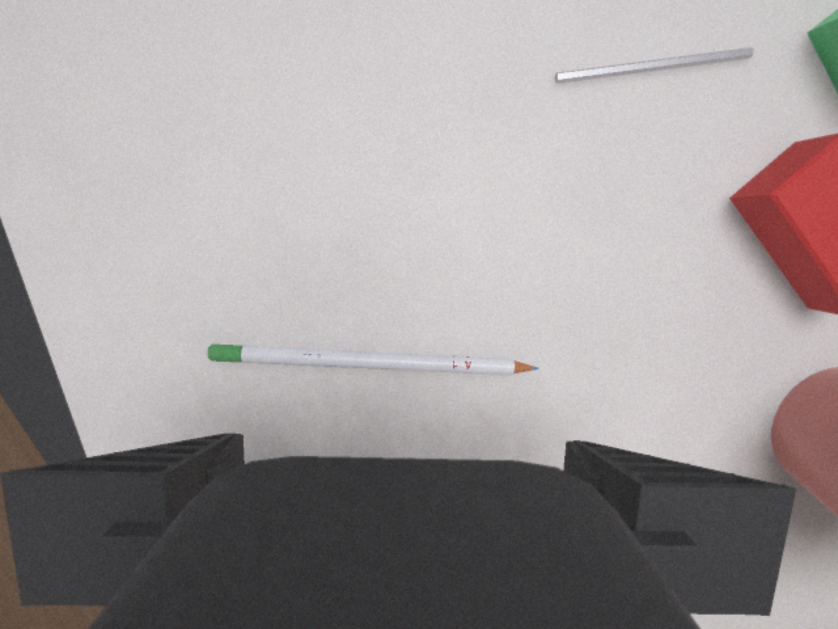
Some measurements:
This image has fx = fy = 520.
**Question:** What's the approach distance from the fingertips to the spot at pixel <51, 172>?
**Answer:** 7.7 centimeters ahead.

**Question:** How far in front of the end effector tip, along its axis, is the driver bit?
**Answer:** About 8.2 centimeters.

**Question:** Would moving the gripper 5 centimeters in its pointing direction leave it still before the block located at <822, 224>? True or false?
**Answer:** True.

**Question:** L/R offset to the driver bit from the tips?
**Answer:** Approximately 9.8 centimeters right.

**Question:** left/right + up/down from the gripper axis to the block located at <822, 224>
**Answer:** The move is 16.0 centimeters right and 6.7 centimeters up.

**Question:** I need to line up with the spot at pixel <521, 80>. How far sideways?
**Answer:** Probably 4.6 centimeters right.

